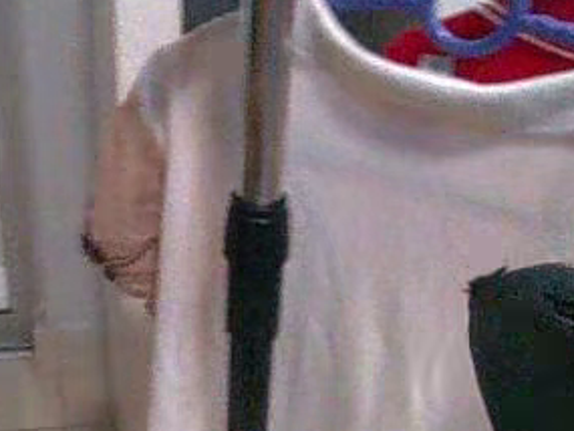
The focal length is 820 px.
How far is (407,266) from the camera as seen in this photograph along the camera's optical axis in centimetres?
41.6

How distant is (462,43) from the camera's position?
38.6cm

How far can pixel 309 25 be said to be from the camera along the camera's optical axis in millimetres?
382

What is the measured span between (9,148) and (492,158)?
942mm

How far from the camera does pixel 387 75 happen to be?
1.215 ft

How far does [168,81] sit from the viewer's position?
17.15 inches

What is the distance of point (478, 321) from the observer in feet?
0.347

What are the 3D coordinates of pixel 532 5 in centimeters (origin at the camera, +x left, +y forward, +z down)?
(-12.5, 44.7, -10.9)

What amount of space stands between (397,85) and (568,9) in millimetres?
118

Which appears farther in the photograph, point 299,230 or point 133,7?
point 133,7

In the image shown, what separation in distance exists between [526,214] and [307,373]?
15.6cm

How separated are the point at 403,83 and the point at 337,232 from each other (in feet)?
0.291

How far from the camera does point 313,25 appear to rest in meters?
0.381

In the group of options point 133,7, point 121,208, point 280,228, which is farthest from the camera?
point 133,7

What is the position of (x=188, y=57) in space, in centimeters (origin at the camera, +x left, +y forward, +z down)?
(5.1, 42.2, -8.2)

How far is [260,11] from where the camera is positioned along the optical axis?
1.080 feet

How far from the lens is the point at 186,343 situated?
46.5 centimetres

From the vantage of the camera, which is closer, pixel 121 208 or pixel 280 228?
pixel 280 228

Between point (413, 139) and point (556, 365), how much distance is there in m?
0.303

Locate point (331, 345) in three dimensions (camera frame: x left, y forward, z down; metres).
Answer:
(-0.023, 0.452, 0.071)

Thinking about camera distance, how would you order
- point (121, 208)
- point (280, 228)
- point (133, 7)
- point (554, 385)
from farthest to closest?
point (133, 7) → point (121, 208) → point (280, 228) → point (554, 385)

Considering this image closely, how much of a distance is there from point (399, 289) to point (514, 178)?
84 millimetres
